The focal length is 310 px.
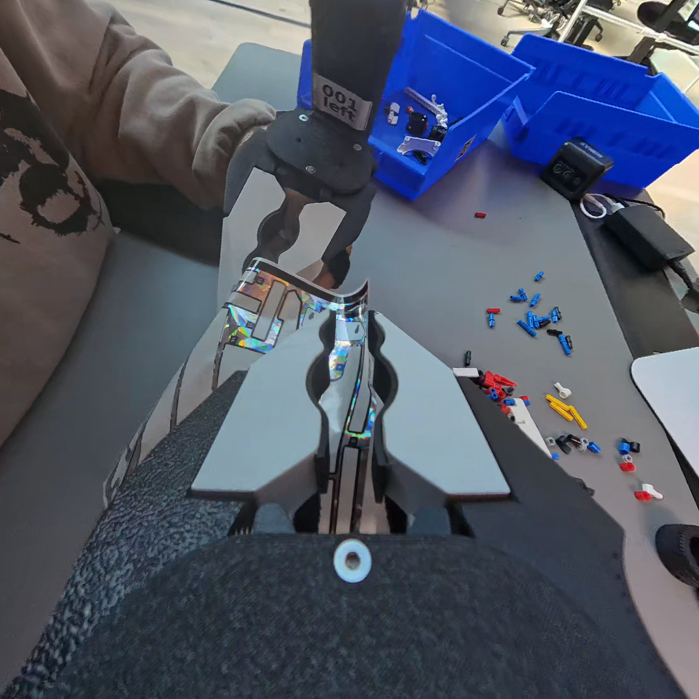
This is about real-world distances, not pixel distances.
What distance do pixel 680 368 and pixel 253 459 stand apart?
49.6 centimetres

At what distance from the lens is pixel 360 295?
158 millimetres

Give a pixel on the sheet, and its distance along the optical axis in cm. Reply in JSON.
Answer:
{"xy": [264, 316], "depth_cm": 14.4}

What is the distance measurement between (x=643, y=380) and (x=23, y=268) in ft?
1.889

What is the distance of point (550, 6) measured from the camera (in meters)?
2.334

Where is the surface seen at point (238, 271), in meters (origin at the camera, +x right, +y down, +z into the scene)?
(-0.062, -0.044, 0.173)

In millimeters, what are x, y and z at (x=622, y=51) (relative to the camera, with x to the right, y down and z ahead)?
(2859, -3127, 3144)

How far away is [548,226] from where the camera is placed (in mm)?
447

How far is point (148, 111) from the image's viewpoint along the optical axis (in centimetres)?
27.8

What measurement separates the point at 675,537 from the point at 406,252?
35.4cm

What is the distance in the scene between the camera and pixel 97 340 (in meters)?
0.267

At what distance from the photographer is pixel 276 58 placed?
537 mm

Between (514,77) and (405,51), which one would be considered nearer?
(514,77)

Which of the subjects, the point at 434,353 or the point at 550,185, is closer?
the point at 434,353

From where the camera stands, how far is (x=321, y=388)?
4.20 inches

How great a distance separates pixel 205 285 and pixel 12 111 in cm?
16.2

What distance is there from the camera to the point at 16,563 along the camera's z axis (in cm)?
19.7

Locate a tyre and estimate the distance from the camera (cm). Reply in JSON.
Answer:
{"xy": [692, 554], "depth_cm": 26.1}

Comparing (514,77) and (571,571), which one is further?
(514,77)
